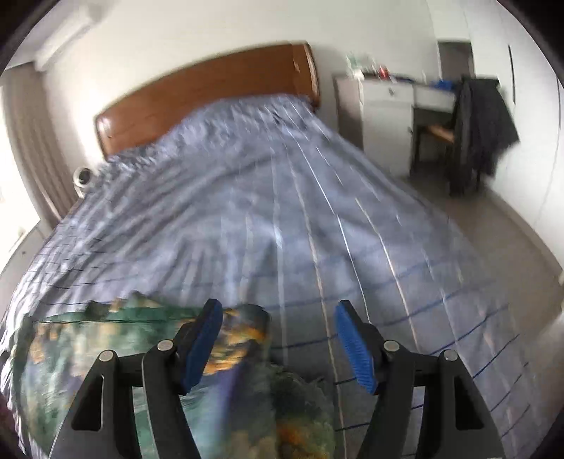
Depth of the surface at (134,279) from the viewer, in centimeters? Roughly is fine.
It's 35 centimeters away.
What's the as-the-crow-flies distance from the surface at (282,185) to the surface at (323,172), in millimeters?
Straight line: 111 millimeters.
